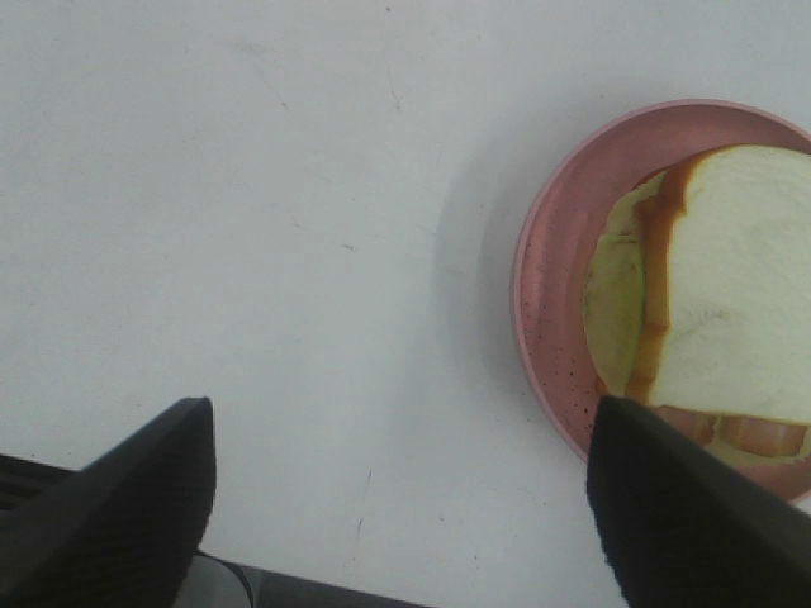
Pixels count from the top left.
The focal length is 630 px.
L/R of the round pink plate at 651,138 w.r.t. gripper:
right
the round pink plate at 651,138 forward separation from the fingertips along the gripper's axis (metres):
0.233
